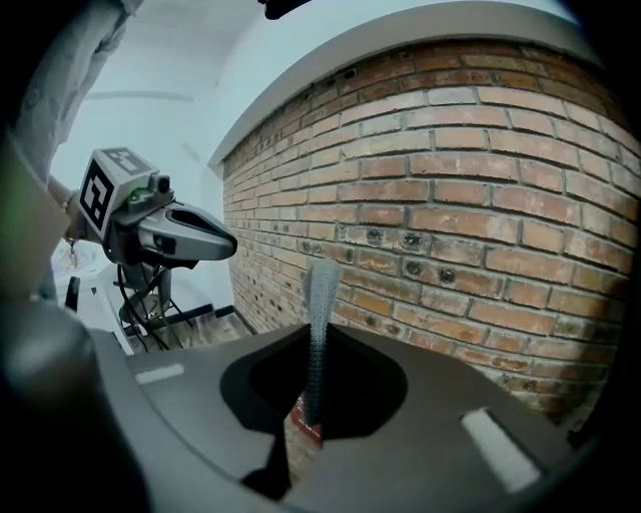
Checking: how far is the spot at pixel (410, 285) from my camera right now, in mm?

326 mm

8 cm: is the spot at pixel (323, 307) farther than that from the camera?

Yes

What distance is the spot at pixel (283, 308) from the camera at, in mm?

712 mm

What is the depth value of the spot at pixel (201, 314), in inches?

49.4 in

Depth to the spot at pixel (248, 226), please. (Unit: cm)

84.4 cm

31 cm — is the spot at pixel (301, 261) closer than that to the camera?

No

